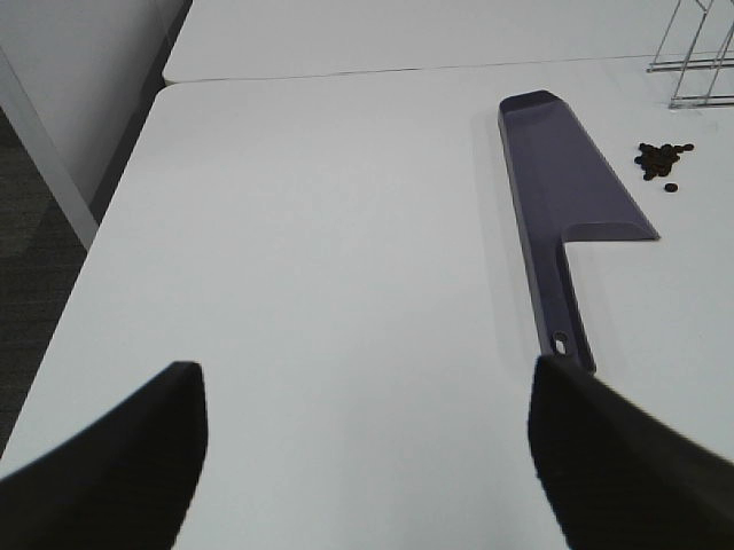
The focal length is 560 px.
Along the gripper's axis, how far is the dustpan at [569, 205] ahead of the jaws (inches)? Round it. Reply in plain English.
The approach depth from the fingertips to the dustpan at [569, 205] is about 15 in.
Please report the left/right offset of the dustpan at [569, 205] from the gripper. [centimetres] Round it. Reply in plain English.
In the left-right direction, the dustpan at [569, 205] is displaced from the claw by 19 cm to the right.
